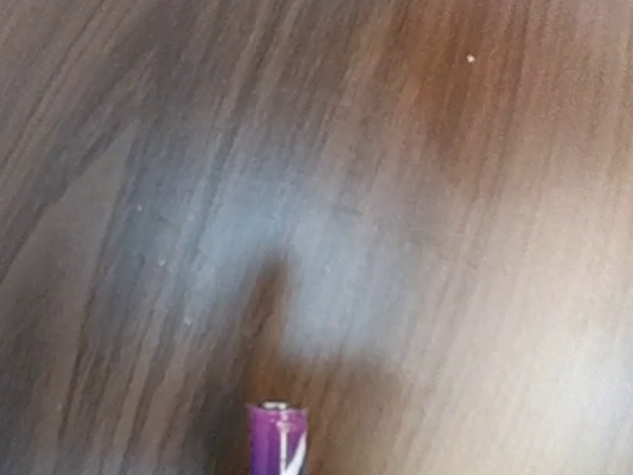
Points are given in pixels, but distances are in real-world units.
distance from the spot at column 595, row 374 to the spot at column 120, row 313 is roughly 117 millimeters
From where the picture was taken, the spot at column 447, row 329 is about 119 millimeters away.
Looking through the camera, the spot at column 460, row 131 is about 129 millimeters away.
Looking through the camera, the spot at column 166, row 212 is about 123 millimeters away.
